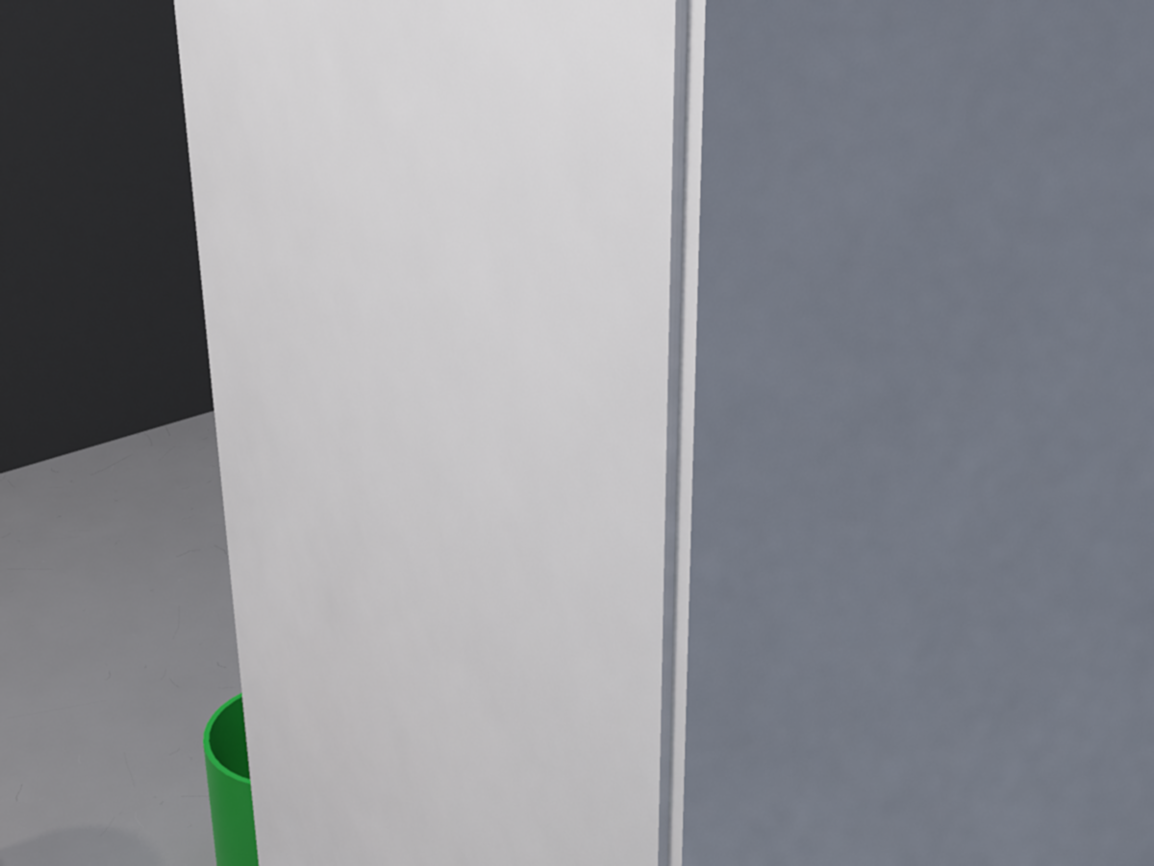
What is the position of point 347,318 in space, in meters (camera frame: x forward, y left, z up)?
(0.778, 0.081, 0.040)

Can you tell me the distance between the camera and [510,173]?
0.641 m

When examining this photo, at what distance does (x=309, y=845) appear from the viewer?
98.2cm

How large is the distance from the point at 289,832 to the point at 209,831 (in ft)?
0.763

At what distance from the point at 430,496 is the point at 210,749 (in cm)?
42.7

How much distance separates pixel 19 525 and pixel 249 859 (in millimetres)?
440

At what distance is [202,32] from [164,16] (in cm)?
67.2

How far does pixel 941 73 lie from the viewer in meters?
0.587

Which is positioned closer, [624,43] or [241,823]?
[624,43]

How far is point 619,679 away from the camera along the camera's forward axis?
0.667m

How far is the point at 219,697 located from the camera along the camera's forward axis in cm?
132.6

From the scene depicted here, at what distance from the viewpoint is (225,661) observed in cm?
135.8

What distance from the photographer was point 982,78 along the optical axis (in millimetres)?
596

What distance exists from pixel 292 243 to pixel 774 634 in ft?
0.848

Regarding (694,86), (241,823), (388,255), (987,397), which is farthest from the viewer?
(241,823)

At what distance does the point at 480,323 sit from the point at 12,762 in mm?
695

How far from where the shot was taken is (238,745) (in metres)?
1.185

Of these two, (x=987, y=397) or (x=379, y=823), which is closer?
(x=987, y=397)

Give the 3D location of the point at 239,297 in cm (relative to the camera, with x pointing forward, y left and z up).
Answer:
(86.9, 13.3, 5.3)

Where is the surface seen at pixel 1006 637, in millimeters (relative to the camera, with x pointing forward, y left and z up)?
(709, -138, -66)

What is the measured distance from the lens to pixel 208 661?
53.45 inches

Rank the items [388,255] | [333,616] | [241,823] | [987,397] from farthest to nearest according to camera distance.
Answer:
[241,823]
[333,616]
[388,255]
[987,397]
